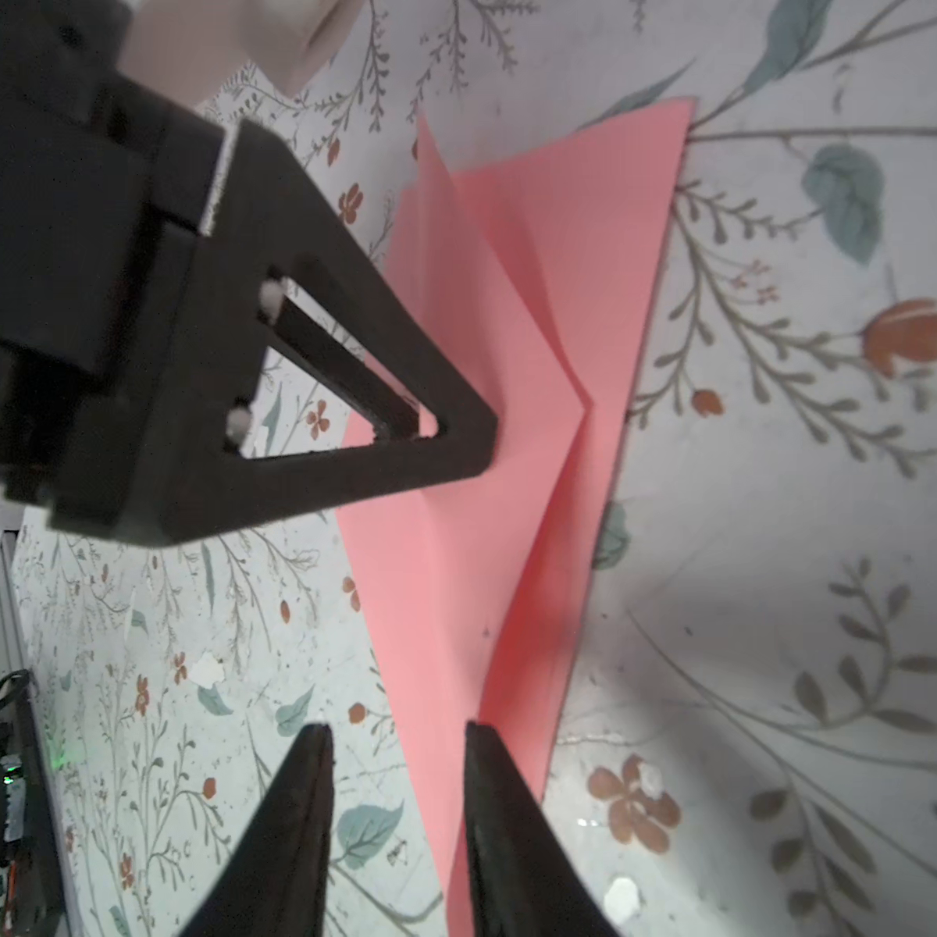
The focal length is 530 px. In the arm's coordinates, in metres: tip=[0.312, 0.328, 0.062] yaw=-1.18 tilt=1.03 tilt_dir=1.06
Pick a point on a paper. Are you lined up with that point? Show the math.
Paper: pixel (525, 251)
Going straight down, the gripper lands at: (523, 720)
Error right in the picture ~ 0.011 m
Error up in the picture ~ 0.111 m
Picture right, in the arm's axes = (cos(yaw), sin(yaw)) = (cos(-1.18), sin(-1.18)) = (0.381, -0.925)
Picture up, in the arm's axes = (-sin(yaw), cos(yaw)) = (0.925, 0.381)
Move = error right * picture right + error up * picture up = 0.011 * (0.381, -0.925) + 0.111 * (0.925, 0.381) = (0.107, 0.032) m
Target = tip + move = (0.312, 0.328) + (0.107, 0.032) = (0.419, 0.360) m
Length of the move = sqrt(0.107**2 + 0.032**2) = 0.112 m
Lined up (within 0.02 m)? 0.112 >= 0.02, so no
